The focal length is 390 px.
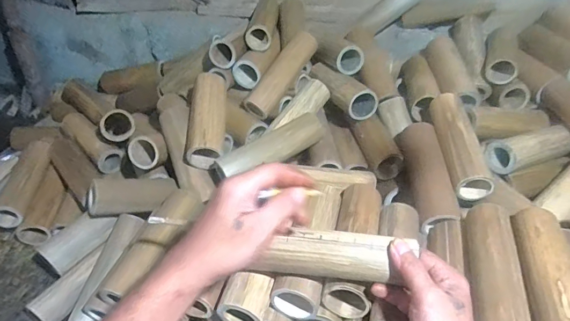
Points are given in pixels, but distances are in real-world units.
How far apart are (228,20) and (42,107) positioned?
0.518 meters

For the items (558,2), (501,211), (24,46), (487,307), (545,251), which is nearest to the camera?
(487,307)

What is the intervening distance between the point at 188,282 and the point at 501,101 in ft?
2.173

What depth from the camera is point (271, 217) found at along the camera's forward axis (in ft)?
1.103

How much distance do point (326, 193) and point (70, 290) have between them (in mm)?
407

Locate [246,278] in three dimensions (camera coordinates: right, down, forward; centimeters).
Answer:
(-4.3, 13.0, 43.5)

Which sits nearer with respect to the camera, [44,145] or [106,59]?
[44,145]

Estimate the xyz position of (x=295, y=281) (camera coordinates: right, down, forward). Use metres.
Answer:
(0.011, 0.133, 0.431)

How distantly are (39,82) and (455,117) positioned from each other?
3.152 feet

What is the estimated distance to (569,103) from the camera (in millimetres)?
622

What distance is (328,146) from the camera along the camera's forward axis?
27.78 inches

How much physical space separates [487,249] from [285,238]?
8.85 inches

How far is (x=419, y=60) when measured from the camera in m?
0.767

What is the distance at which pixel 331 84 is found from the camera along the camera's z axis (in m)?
0.736

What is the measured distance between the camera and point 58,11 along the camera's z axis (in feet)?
3.203

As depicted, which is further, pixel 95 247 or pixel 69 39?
pixel 69 39

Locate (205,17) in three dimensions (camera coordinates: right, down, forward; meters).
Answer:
(-0.196, -0.354, 0.972)

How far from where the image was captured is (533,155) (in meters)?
0.576

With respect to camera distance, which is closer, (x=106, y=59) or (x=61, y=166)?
(x=61, y=166)

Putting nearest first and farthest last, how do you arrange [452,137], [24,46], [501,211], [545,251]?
[545,251] < [501,211] < [452,137] < [24,46]

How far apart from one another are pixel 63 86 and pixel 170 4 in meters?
0.351

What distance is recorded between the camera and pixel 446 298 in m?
0.342

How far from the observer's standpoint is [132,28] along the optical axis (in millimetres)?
1010
